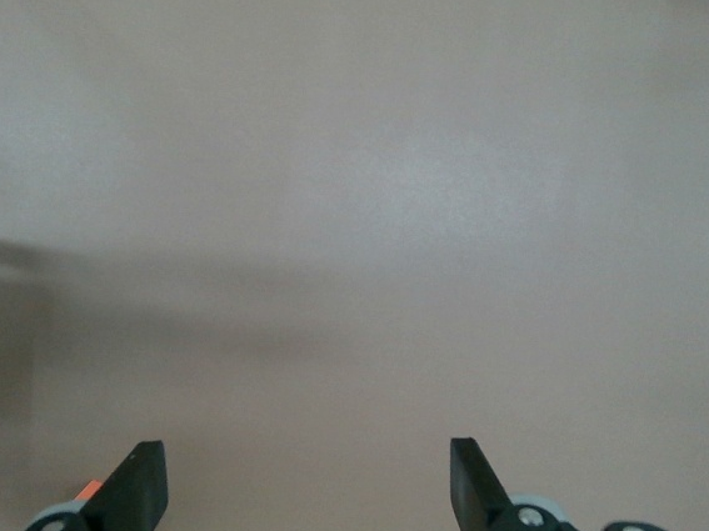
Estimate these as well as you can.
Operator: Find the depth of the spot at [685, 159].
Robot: The camera is 59.9 cm from the spot at [685, 159].
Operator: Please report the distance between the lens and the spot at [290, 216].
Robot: About 60.5 cm from the camera.
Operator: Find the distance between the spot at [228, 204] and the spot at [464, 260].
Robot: approx 30.4 cm
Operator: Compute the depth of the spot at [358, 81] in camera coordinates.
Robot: About 58.8 cm.
